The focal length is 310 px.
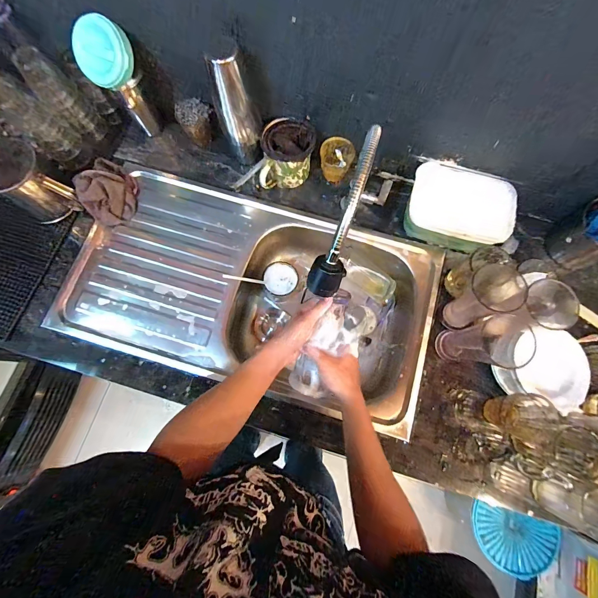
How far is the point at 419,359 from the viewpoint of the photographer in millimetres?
616

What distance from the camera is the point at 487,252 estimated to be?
0.610 meters

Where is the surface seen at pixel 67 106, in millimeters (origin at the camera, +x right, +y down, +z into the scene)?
(-468, -390, 631)

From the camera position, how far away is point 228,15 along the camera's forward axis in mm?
487

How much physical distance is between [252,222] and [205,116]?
0.242m

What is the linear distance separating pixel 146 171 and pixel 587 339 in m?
0.984

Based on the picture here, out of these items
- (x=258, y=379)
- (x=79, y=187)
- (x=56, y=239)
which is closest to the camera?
(x=258, y=379)

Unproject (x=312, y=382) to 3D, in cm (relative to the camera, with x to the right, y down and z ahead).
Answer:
(2.1, 13.5, 50.8)

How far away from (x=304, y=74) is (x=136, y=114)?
393mm

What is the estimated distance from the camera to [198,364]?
601 millimetres

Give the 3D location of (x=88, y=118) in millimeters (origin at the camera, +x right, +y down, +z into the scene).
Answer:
(-453, -388, 673)

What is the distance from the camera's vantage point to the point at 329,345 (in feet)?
1.675

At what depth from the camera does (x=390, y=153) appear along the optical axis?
67.4 cm

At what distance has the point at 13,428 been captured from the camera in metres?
1.115

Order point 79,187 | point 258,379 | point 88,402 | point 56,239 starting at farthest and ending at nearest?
point 88,402
point 56,239
point 79,187
point 258,379

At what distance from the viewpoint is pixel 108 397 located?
4.579ft

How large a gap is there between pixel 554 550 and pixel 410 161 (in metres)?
1.395

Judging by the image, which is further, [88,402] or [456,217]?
[88,402]

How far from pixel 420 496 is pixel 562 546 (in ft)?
1.538

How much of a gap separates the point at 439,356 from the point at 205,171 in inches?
26.04

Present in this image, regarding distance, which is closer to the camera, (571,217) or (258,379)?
(258,379)

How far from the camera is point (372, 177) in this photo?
2.067ft

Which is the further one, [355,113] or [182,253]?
[182,253]
